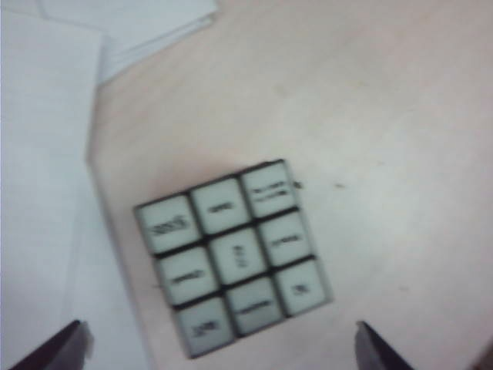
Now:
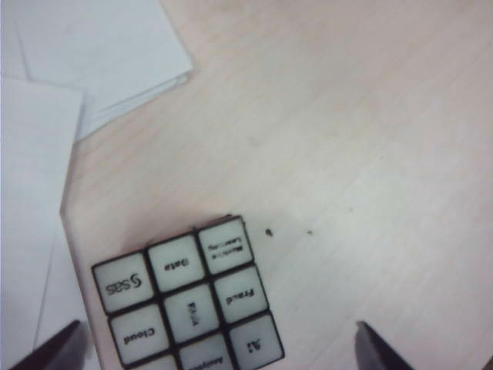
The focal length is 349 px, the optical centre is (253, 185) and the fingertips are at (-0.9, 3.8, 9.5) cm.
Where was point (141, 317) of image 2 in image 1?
[188, 259]
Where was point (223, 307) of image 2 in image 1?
[269, 251]
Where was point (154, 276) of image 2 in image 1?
[198, 218]
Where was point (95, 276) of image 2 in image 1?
[138, 217]
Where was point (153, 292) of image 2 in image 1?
[199, 234]
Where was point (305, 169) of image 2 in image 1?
[333, 121]
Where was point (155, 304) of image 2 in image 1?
[201, 246]
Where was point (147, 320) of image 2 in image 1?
[194, 262]
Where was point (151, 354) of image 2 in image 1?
[200, 296]
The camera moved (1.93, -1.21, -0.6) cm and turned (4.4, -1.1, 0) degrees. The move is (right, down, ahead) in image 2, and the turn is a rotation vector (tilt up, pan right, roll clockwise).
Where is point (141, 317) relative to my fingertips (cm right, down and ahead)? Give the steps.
Match in image 1: (188, 259)
Lens distortion: small
With the camera's turn undone = (188, 259) rotated by (-4.4, 1.1, 0) degrees = (194, 287)
Shift in x = 194 − 141 = 53 px
Pixels from centre = 194 − 253 = -59 px
Depth = (focal length × move right − pixels from centre × move ahead) ÷ shift = (349 × 1.93 − (-59) × (-0.6)) ÷ 53 = (673.57 − 35.4) ÷ 53 = 638.17 ÷ 53 = 12.0 cm
Right of the camera = (x − centre x) × depth ÷ focal length = (141 − 253) × 12.0 ÷ 349 = -3.9 cm
Down from the camera = (y − centre y) × depth ÷ focal length = (317 − 185) × 12.0 ÷ 349 = 4.5 cm
From the fingertips = (right, down, depth) − fingertips = (-3.9, 4.5, 12.0) − (-0.9, 3.8, 9.5) = (-3.0, 0.7, 2.5) cm
Would the fingertips close on that exact spot? no
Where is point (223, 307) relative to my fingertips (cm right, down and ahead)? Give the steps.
Match in image 1: (269, 251)
Lens distortion: small
With the camera's turn undone = (269, 251) rotated by (-4.4, 1.1, 0) degrees = (276, 279)
Shift in x = 276 − 223 = 53 px
Pixels from centre = 276 − 253 = 23 px
Depth = (focal length × move right − pixels from centre × move ahead) ÷ shift = (349 × 1.93 − 23 × (-0.6)) ÷ 53 = (673.57 − (-13.8)) ÷ 53 = 687.37 ÷ 53 = 13.0 cm
Right of the camera = (x − centre x) × depth ÷ focal length = (223 − 253) × 13.0 ÷ 349 = -1.1 cm
Down from the camera = (y − centre y) × depth ÷ focal length = (307 − 185) × 13.0 ÷ 349 = 4.5 cm
From the fingertips = (right, down, depth) − fingertips = (-1.1, 4.5, 13.0) − (-0.9, 3.8, 9.5) = (-0.2, 0.7, 3.5) cm
Would the fingertips close on that exact spot? no
